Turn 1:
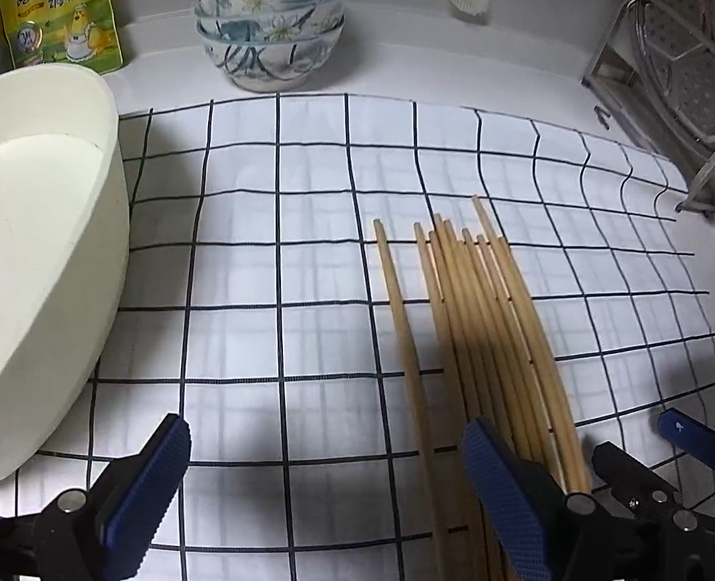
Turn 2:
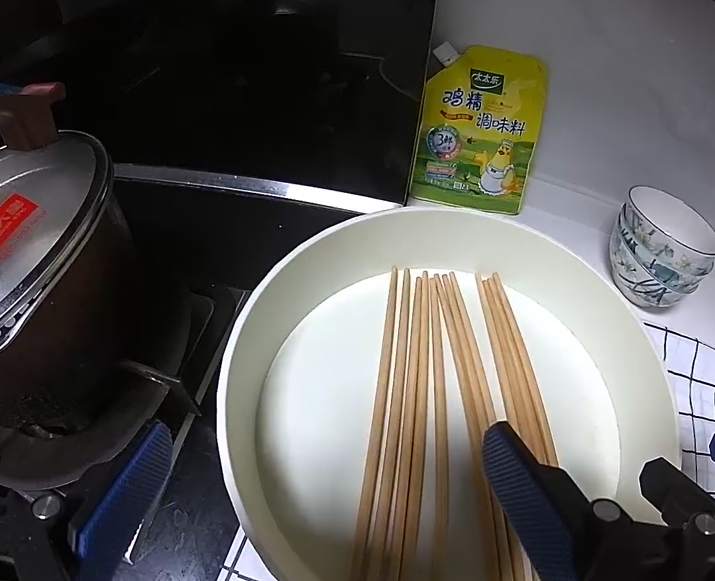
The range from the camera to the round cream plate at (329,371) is 0.27 meters.
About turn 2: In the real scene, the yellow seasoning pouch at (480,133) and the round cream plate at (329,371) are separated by 0.29 meters, point to point.
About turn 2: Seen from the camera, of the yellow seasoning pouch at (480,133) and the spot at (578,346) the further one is the yellow seasoning pouch at (480,133).
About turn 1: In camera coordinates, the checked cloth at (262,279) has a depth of 0.21 meters.
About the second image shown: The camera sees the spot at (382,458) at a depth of 0.23 meters.
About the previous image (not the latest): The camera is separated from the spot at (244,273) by 0.21 meters.
